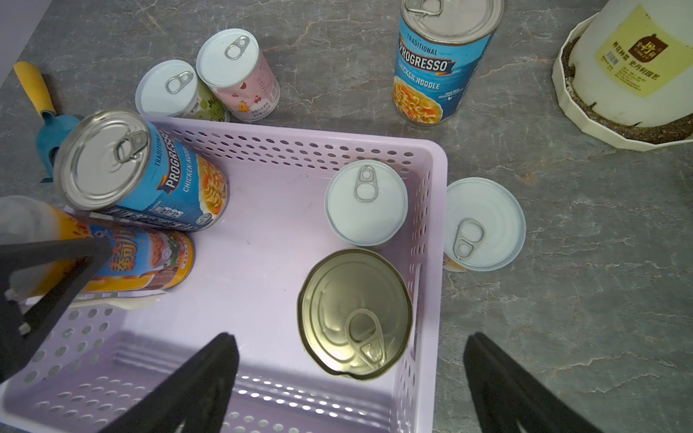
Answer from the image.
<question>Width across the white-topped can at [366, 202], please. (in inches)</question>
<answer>Approximately 2.9 in.</answer>
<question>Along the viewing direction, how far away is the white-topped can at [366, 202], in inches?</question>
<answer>The white-topped can at [366, 202] sits about 8.5 in away.</answer>
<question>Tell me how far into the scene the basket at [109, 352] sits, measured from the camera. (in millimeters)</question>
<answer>Around 260 mm.</answer>
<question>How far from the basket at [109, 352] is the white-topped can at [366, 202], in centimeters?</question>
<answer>31.4 cm or so.</answer>
